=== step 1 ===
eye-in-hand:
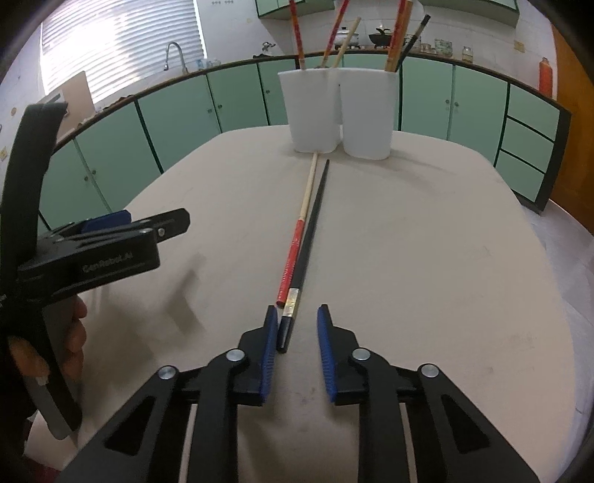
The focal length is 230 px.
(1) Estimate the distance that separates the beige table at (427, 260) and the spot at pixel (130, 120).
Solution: Roughly 1.544 m.
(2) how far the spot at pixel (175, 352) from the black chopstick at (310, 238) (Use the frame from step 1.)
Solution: approx 0.131 m
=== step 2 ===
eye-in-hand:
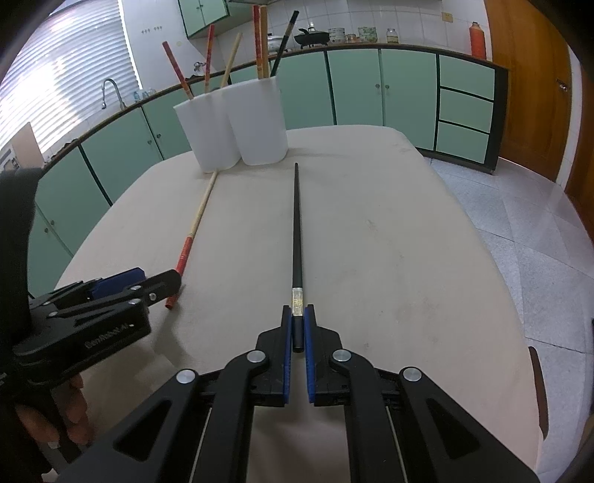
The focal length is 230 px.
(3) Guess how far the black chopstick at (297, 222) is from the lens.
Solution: Around 0.194 m.
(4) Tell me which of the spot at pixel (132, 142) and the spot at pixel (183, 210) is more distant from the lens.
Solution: Farther: the spot at pixel (132, 142)
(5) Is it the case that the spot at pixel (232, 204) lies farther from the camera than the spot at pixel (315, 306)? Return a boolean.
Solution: true
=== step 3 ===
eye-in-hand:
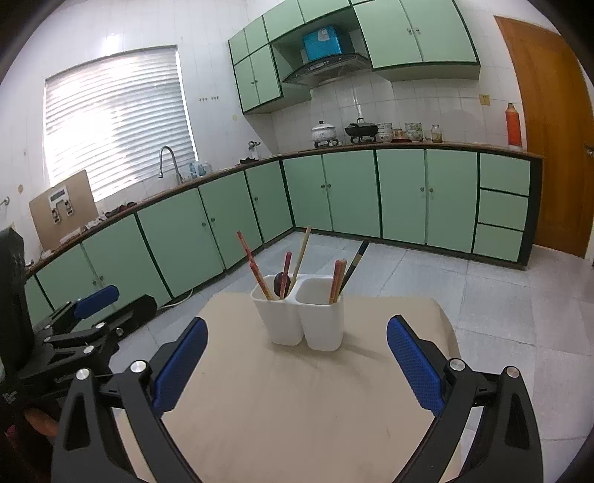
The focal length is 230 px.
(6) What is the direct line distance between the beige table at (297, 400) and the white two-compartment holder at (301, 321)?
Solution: About 0.137 m apart.
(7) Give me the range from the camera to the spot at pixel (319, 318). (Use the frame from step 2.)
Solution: 0.133 m or so.
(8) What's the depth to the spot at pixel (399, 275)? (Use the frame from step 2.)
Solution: It's 0.143 m away.
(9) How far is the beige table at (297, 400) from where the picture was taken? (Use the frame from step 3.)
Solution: Looks like 0.305 m.
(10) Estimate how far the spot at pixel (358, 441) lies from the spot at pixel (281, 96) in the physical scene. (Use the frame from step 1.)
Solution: Around 2.096 m.
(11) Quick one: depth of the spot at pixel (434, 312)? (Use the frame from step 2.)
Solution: Approximately 0.119 m.
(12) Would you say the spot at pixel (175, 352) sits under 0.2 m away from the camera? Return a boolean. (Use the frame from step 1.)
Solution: true
